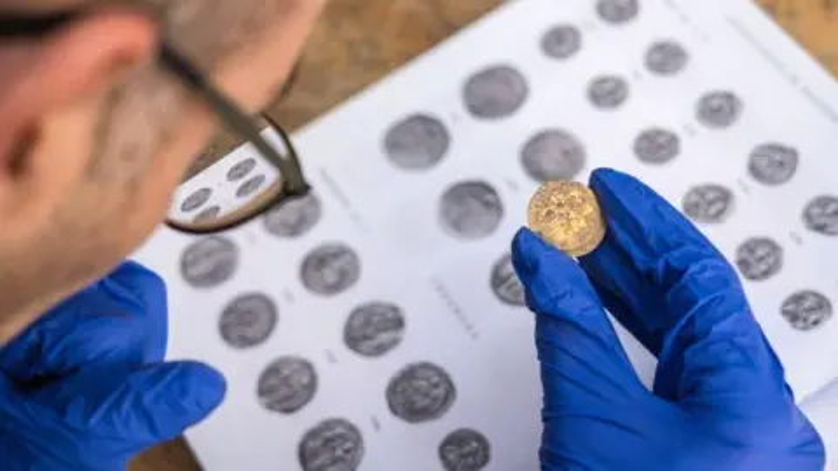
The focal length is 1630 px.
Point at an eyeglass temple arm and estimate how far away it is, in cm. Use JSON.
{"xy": [234, 117], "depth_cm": 45.1}
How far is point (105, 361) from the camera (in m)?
0.66
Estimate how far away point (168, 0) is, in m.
0.43
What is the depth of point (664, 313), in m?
0.66
